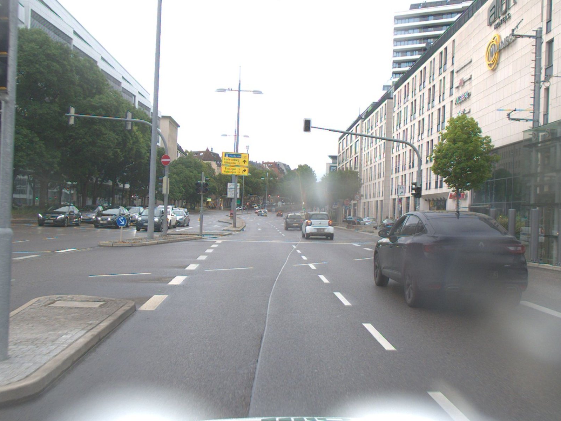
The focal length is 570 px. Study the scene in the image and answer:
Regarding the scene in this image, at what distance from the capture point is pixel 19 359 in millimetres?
5506

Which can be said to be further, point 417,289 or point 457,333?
point 417,289

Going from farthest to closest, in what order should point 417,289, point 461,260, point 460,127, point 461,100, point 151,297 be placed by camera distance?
point 461,100
point 460,127
point 151,297
point 417,289
point 461,260

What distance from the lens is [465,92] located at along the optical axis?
58251mm

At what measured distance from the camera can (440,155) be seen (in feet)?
121

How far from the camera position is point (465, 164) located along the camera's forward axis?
1381 inches

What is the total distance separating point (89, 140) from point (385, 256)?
42964 millimetres

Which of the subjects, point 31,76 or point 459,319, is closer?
point 459,319

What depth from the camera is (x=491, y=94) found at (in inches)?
2028

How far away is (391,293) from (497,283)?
334 centimetres

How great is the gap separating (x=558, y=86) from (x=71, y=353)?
41352mm

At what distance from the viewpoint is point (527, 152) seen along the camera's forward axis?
20708mm

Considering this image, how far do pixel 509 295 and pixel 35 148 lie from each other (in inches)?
1796

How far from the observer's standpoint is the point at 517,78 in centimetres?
4624

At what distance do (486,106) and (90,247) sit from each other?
137 feet

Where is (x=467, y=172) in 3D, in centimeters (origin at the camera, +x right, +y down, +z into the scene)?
(1200, -230, 3632)

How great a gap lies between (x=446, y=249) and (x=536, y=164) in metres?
13.8

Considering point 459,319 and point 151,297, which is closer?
point 459,319

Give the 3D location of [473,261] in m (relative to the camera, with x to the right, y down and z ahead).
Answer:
(2.81, 0.71, 8.27)

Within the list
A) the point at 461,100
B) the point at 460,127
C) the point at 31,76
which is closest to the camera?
the point at 460,127

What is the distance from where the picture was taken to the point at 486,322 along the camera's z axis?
8376 mm

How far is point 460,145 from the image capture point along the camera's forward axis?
35068 mm

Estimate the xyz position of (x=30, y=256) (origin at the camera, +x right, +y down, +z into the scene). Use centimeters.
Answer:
(-780, 136, 1761)
